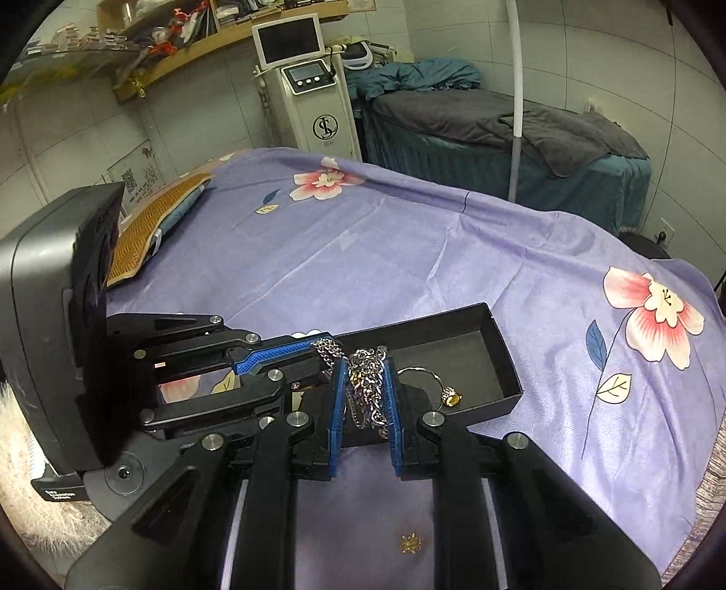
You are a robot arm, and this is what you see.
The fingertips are 12 centimetres off the bed.
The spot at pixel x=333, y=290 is 0 centimetres above the bed.
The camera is 24 centimetres above the bed.
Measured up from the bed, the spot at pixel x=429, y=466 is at 15 centimetres.
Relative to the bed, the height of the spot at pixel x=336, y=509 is 0 centimetres.
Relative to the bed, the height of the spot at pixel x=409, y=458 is 15 centimetres.
